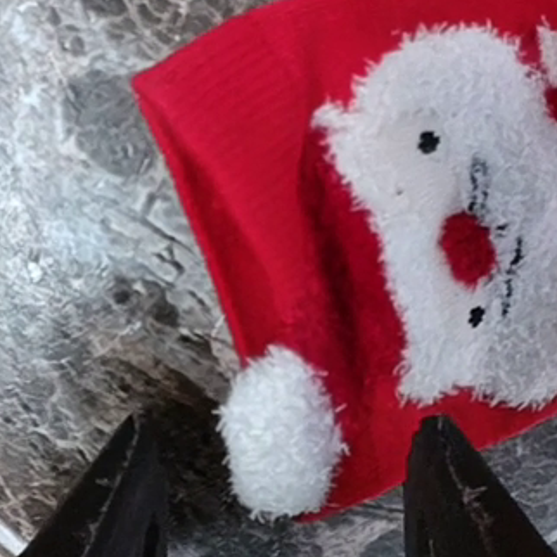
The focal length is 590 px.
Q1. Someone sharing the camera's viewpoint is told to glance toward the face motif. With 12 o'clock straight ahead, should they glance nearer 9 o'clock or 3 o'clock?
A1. 3 o'clock

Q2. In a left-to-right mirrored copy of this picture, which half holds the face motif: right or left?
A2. left

